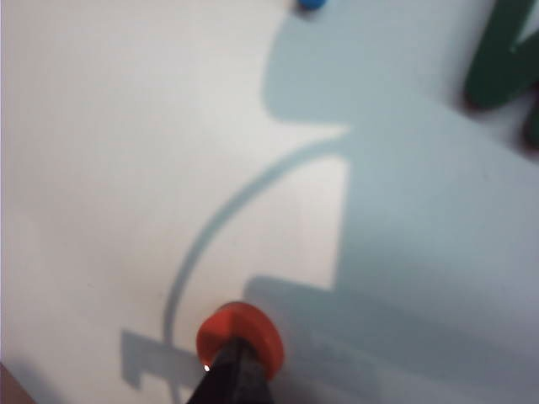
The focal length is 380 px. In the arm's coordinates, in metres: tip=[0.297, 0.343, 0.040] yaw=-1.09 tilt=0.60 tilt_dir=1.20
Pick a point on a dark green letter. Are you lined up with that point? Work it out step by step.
Dark green letter: at (504, 59)
Where the gripper would land if lowered straight down: (247, 341)
Error right in the image ≈ 0.052 m
Error up in the image ≈ 0.065 m
Image right, in the arm's axes = (cos(yaw), sin(yaw)) = (cos(-1.09), sin(-1.09)) = (0.462, -0.887)
Image up, in the arm's axes = (-sin(yaw), cos(yaw)) = (0.887, 0.462)
Move = error right × image right + error up × image up = 0.052 × (0.462, -0.887) + 0.065 × (0.887, 0.462) = (0.082, -0.016) m
Target = tip + move = (0.297, 0.343) + (0.082, -0.016) = (0.379, 0.327) m
Distance to move = √(0.082² + (-0.016)²) = 0.084 m
Lined up (within 0.02 m)? 0.084 ≥ 0.02, so no
